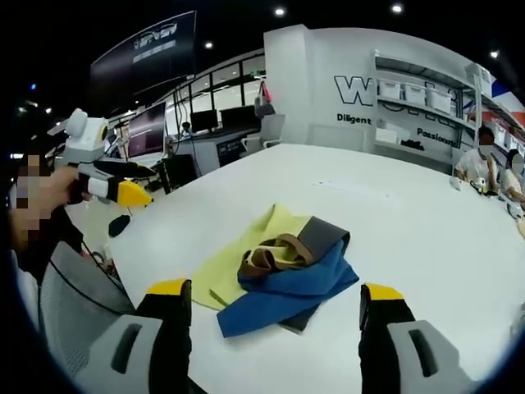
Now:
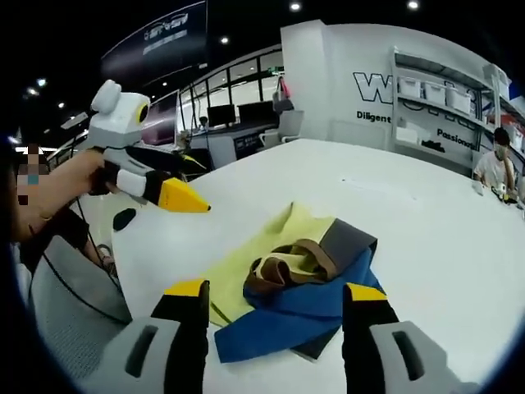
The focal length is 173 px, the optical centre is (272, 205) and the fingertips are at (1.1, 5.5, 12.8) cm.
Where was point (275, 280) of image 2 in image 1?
[263, 266]
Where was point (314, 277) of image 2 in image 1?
[295, 264]
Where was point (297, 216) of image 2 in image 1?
[278, 215]
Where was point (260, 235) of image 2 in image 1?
[247, 232]
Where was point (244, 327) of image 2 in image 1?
[240, 307]
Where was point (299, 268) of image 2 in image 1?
[282, 258]
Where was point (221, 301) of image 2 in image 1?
[219, 289]
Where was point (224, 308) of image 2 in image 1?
[222, 294]
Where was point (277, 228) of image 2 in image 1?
[262, 226]
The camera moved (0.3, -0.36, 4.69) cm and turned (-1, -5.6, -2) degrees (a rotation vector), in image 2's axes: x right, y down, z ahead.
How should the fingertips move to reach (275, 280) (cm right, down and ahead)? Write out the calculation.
Same point in image 1: (263, 266)
Lens distortion: too large to triangulate
Depth by eye ≈ 16.6 cm
Right of the camera ≈ 0.3 cm
Down from the camera ≈ 7.7 cm
Offset = (right, down, depth) - fingertips = (0.3, 7.7, 16.6) - (1.1, 5.5, 12.8) = (-0.8, 2.2, 3.8) cm
Between the fingers? no
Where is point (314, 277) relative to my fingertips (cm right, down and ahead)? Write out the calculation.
Same point in image 1: (295, 264)
Lens distortion: too large to triangulate
Depth by eye ≈ 20.3 cm
Right of the camera ≈ 5.4 cm
Down from the camera ≈ 9.1 cm
Offset = (right, down, depth) - fingertips = (5.4, 9.1, 20.3) - (1.1, 5.5, 12.8) = (4.3, 3.6, 7.5) cm
Between the fingers? no
